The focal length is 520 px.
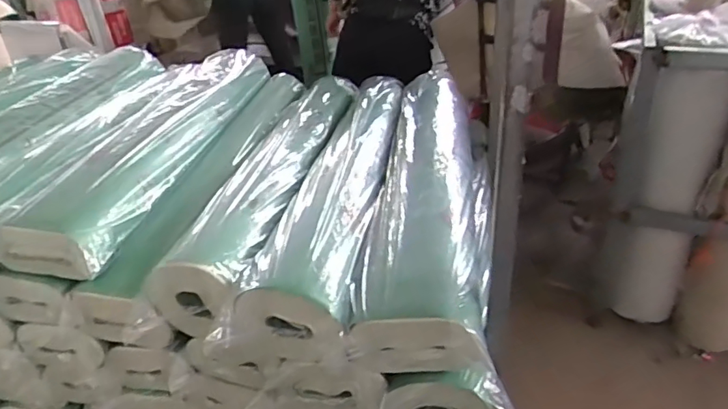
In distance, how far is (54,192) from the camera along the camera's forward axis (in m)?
1.147

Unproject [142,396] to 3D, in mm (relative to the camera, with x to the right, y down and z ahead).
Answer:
(-546, 472, 1275)

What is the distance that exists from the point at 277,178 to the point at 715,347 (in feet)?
5.169

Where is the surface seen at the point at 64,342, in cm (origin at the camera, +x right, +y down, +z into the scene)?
(-67.5, 31.1, 116.9)

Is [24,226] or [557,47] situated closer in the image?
[24,226]

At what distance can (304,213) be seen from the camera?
1.128 m

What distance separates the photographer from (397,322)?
3.043 feet

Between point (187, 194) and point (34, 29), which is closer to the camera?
point (187, 194)

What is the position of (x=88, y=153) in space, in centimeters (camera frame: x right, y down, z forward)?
(-71.6, -13.3, 135.0)

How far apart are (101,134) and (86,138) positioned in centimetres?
4.1

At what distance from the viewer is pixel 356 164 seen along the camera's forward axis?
4.546ft

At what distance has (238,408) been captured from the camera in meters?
1.205

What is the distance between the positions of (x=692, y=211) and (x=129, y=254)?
168.2cm

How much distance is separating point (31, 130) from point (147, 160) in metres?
0.500

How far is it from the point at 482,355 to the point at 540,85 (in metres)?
1.827

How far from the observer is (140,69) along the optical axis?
201.9 cm

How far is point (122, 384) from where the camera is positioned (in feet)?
4.176

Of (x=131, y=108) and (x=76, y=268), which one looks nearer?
(x=76, y=268)

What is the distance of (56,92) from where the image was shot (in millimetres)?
1781

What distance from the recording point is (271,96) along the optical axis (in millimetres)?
1968

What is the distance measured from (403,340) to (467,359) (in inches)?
4.72

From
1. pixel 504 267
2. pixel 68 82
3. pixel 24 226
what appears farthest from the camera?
pixel 68 82

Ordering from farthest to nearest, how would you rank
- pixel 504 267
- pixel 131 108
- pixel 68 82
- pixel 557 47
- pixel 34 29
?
pixel 34 29 > pixel 557 47 > pixel 68 82 > pixel 131 108 > pixel 504 267
